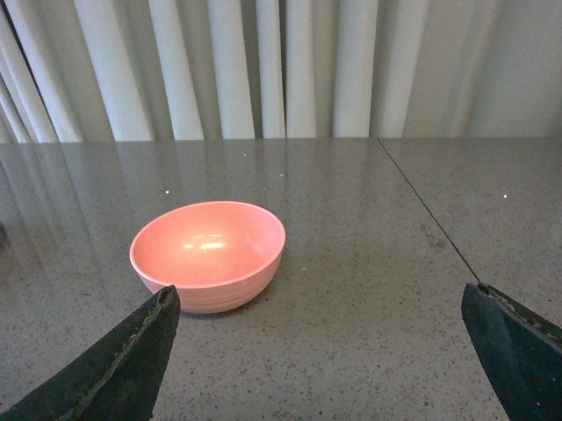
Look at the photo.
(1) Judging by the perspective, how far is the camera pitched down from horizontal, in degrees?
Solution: 29°
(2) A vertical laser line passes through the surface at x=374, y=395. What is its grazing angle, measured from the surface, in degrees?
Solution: 90°
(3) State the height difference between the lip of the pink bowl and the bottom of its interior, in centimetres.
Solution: 5 cm
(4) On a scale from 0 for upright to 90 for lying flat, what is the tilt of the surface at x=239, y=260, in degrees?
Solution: 80°
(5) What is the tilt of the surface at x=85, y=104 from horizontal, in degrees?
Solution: 90°
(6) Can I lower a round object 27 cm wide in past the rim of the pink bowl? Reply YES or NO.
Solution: NO
